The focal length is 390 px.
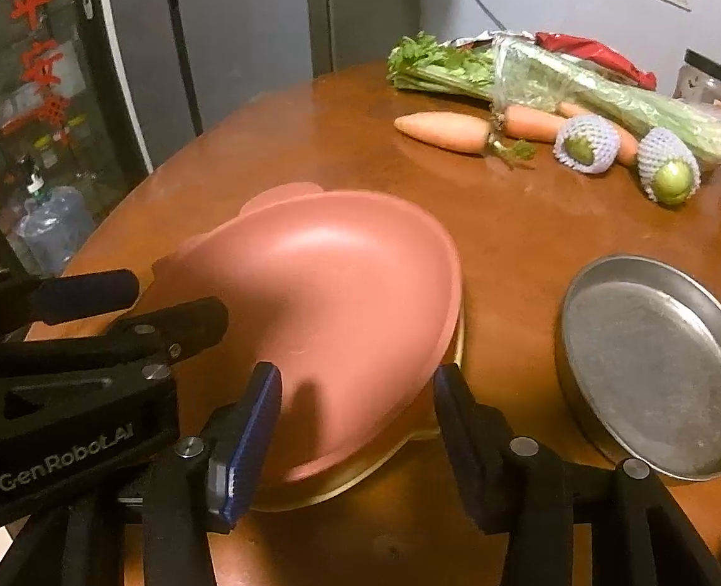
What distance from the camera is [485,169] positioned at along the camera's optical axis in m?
0.290

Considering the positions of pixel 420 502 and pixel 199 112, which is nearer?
pixel 420 502

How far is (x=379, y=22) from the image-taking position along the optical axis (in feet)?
2.969

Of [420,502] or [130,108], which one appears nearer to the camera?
[420,502]

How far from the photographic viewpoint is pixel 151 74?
102.1cm

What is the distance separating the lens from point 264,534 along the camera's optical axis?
12.4 cm

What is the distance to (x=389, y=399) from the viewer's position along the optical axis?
136mm

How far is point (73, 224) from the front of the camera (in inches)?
40.96

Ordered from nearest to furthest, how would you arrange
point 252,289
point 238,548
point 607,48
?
1. point 238,548
2. point 252,289
3. point 607,48

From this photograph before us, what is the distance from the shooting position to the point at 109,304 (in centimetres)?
15.0

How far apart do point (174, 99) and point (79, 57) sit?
1.846ft

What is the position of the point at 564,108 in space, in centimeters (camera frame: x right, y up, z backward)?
(20.1, 17.7, -31.0)

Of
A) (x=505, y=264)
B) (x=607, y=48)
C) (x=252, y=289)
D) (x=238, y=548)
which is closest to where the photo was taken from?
(x=238, y=548)

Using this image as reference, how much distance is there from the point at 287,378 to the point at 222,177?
202 mm

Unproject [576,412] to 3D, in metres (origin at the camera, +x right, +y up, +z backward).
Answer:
(0.094, -0.054, -0.145)

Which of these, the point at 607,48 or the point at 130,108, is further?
the point at 130,108

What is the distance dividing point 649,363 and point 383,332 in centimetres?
14.6

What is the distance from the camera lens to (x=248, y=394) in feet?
0.320

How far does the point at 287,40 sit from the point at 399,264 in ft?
2.637

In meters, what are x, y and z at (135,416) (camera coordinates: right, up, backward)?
(-0.047, -0.027, -0.069)

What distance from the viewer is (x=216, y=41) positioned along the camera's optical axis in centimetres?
81.0

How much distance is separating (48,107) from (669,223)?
5.735 feet

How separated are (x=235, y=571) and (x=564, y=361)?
0.159m
